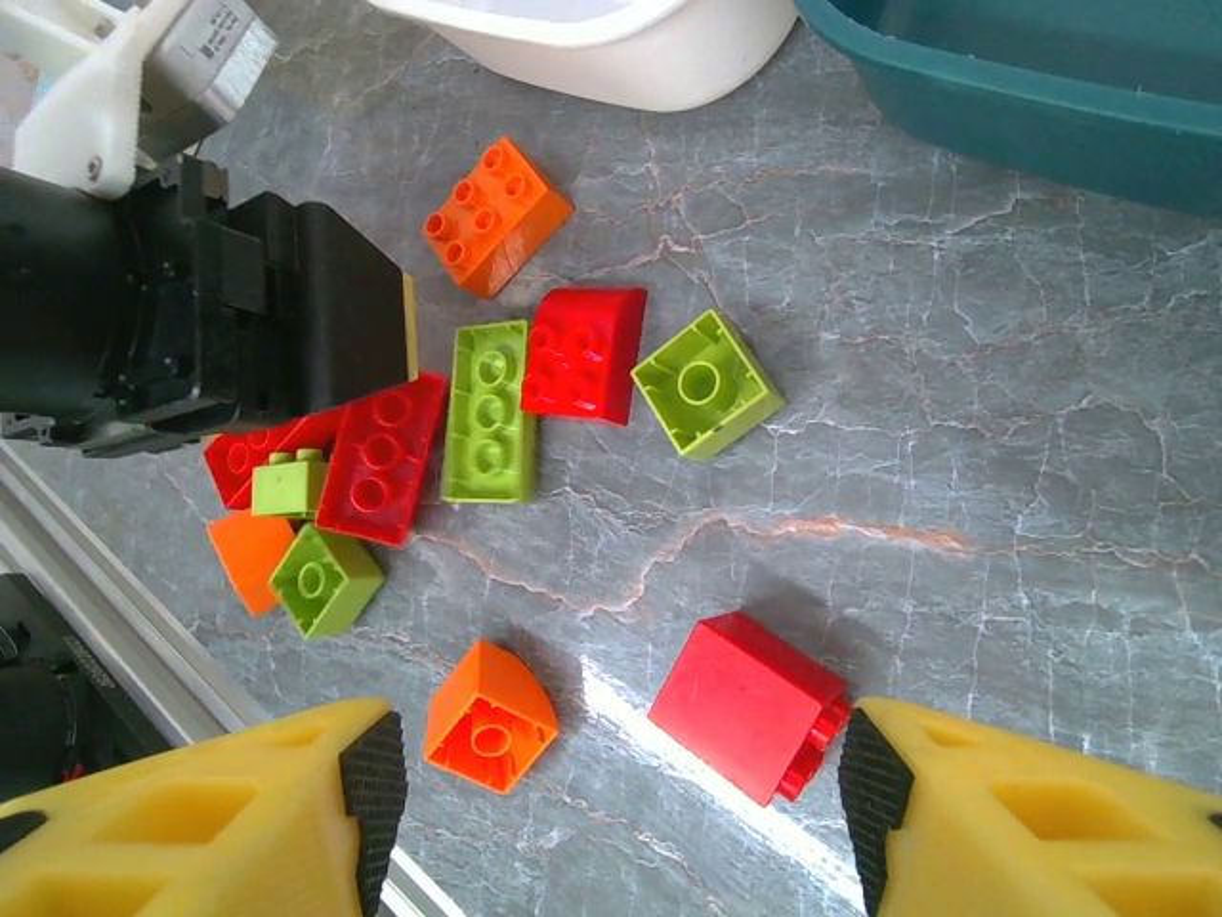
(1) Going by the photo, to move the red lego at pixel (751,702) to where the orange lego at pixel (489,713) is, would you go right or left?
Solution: Left.
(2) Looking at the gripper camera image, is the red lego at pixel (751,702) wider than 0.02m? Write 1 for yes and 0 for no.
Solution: 1
